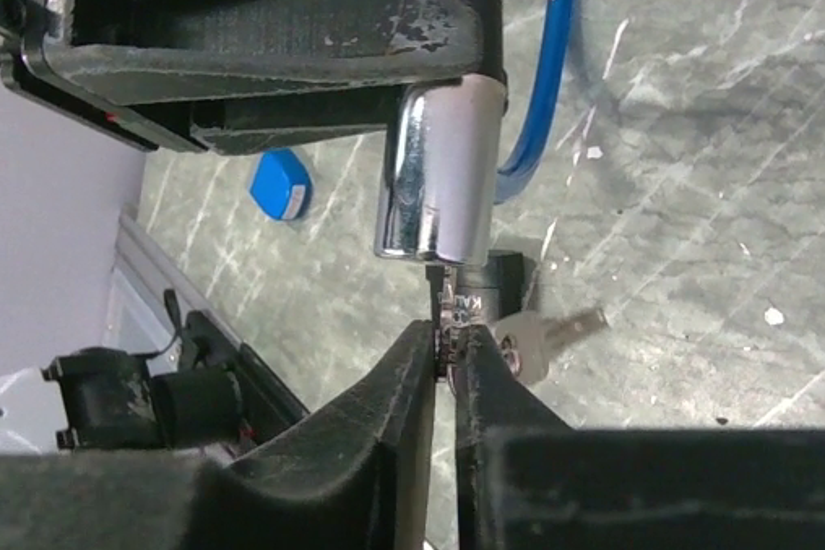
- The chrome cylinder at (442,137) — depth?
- 14.2 cm
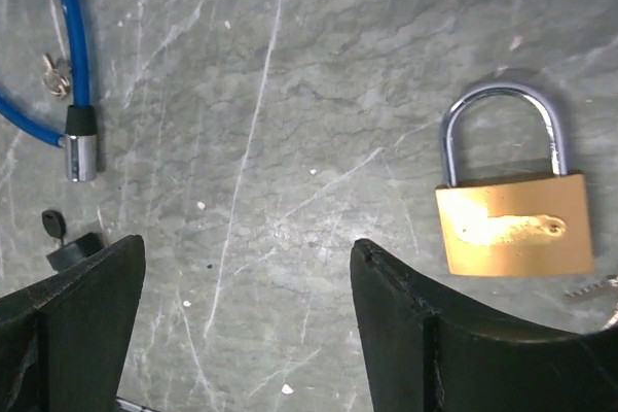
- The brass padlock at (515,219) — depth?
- 22.2 cm
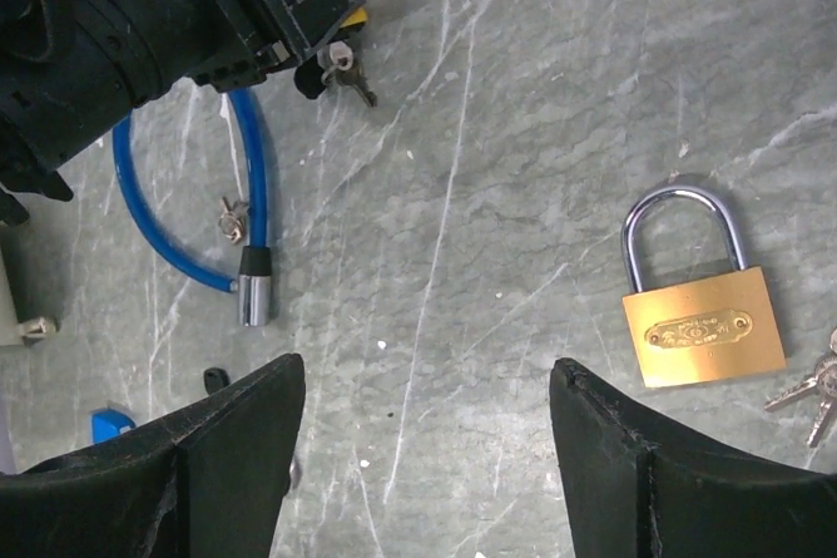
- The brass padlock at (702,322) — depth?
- 26.7 cm
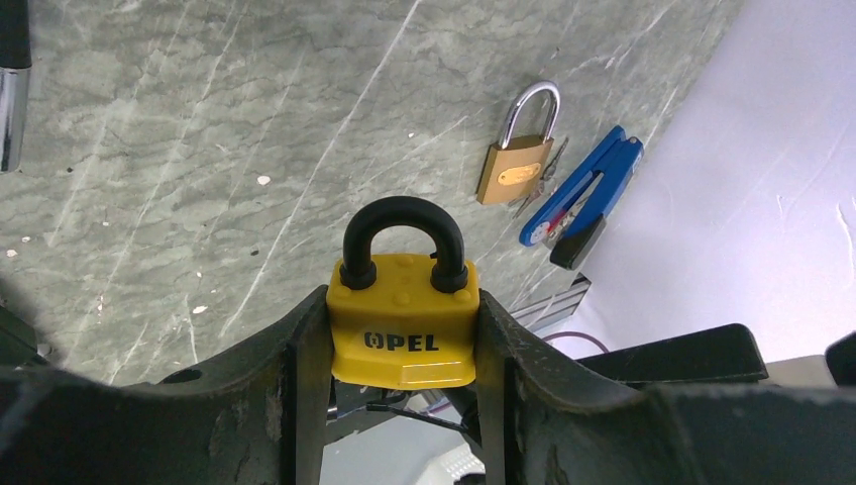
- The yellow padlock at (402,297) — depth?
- 12.2 cm
